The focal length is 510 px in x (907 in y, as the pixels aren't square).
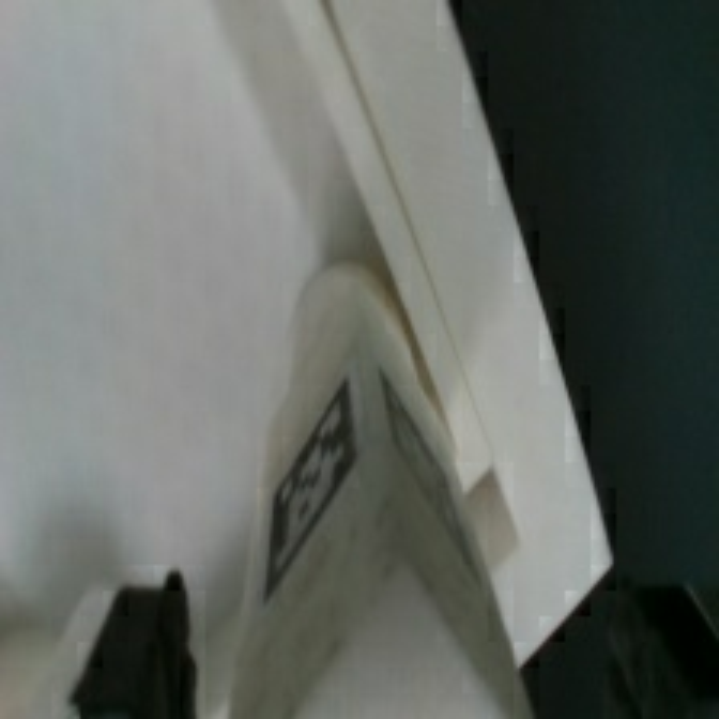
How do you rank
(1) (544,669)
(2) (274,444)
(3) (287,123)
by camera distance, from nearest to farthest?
(2) (274,444) → (3) (287,123) → (1) (544,669)

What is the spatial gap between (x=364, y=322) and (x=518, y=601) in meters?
0.07

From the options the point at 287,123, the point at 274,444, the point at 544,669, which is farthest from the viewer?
the point at 544,669

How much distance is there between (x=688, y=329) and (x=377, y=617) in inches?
5.58

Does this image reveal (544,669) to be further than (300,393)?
Yes

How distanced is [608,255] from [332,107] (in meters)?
0.09

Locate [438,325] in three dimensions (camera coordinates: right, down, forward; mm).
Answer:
(17, -4, 120)

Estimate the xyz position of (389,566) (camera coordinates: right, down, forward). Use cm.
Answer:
(0.3, 1.4, 5.8)

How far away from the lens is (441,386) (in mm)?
123

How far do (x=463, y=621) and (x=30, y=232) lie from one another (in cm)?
12.8

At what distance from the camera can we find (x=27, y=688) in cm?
14.0

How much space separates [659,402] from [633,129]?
2.00 inches

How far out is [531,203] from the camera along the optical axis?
0.15 m

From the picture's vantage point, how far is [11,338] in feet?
0.46

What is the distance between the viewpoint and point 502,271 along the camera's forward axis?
11.8 centimetres

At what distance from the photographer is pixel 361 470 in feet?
0.25

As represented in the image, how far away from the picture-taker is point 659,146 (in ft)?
0.48

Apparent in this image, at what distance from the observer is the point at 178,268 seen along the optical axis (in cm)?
13.9

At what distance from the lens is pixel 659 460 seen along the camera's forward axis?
166 mm

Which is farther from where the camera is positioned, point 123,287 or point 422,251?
point 123,287

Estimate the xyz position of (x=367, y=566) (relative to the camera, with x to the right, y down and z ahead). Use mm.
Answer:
(0, 15, 62)
